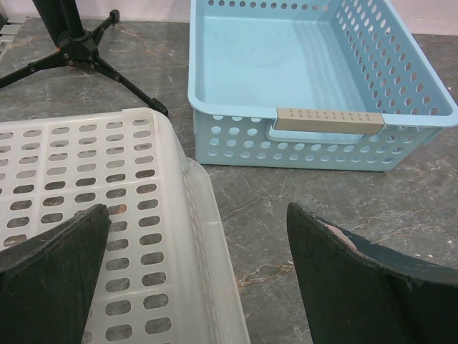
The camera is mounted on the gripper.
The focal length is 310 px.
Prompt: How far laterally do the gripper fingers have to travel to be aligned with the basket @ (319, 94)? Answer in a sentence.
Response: The horizontal offset in the image from the tool tip to the basket @ (319, 94) is 14.2 centimeters right.

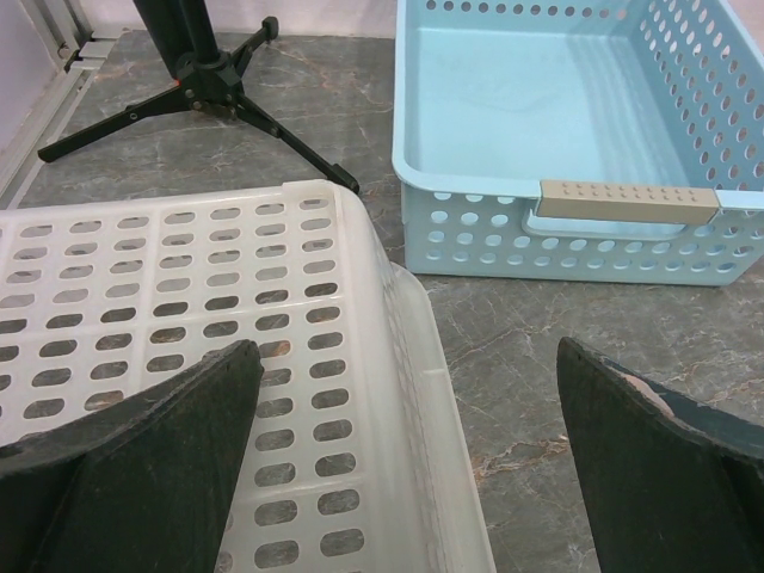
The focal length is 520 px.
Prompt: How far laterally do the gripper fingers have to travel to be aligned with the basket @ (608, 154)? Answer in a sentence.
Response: The horizontal offset in the image from the tool tip to the basket @ (608, 154) is 14.0 centimeters right.

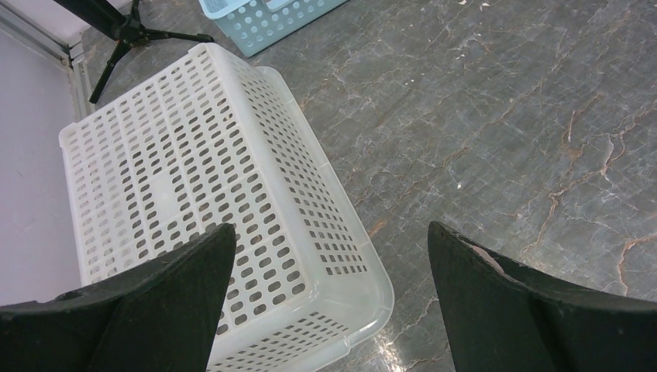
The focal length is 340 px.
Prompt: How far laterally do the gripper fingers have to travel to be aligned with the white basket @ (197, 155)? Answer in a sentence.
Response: The horizontal offset in the image from the tool tip to the white basket @ (197, 155) is 11.5 centimeters left.

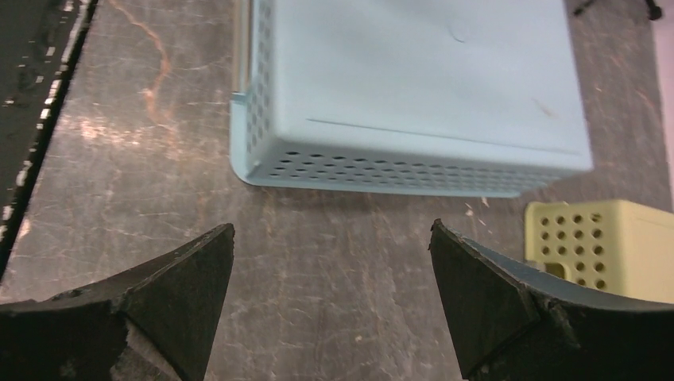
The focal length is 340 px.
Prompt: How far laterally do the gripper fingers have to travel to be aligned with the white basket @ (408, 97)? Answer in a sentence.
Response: The horizontal offset in the image from the tool tip to the white basket @ (408, 97) is 4.8 centimeters right.

